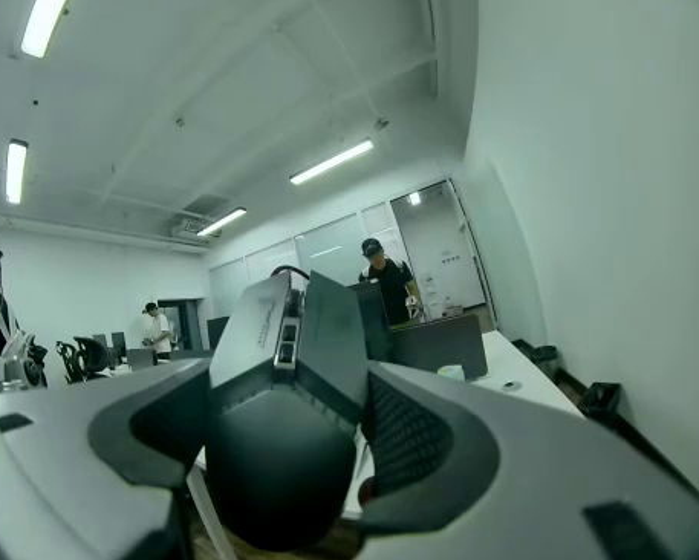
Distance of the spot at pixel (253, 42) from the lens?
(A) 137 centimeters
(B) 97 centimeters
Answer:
(A)
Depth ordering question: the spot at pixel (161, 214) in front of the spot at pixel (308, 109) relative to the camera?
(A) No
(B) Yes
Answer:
(A)
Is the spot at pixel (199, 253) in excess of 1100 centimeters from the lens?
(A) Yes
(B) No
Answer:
(B)
